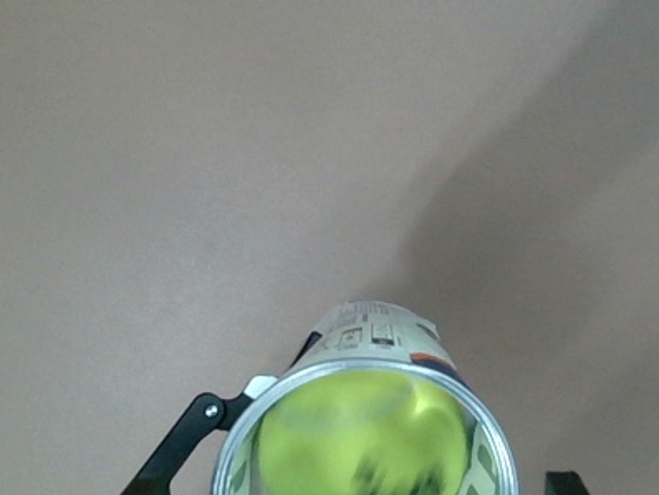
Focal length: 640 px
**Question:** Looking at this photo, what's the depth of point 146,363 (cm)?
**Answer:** 50.8 cm.

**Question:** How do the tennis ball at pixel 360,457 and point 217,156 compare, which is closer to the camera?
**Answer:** The tennis ball at pixel 360,457.

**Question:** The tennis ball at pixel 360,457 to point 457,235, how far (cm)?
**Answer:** 24.4 cm.

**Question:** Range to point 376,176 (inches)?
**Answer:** 16.7 in.

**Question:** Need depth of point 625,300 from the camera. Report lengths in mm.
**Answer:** 414 mm.

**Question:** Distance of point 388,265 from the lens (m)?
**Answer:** 0.441 m.

